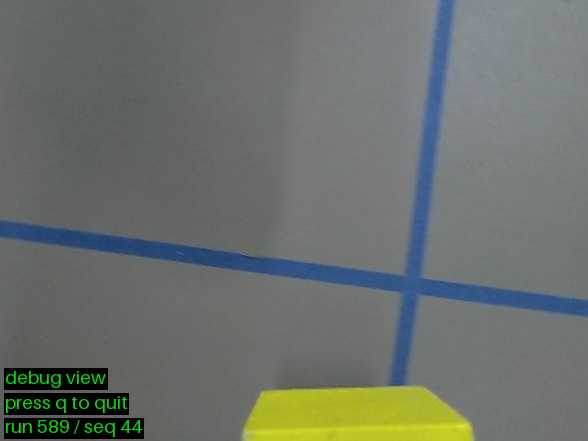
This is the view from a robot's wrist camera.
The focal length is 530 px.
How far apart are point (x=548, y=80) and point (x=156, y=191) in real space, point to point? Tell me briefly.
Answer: I'd say 242 mm.
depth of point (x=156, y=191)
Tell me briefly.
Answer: Depth: 312 mm.
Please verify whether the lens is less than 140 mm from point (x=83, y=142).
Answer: No.
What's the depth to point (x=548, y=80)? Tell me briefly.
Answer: Its depth is about 314 mm.
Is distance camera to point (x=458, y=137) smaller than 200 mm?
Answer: No.
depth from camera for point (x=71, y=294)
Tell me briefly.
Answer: It's about 308 mm away.
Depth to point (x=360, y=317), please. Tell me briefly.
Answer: The depth is 306 mm.
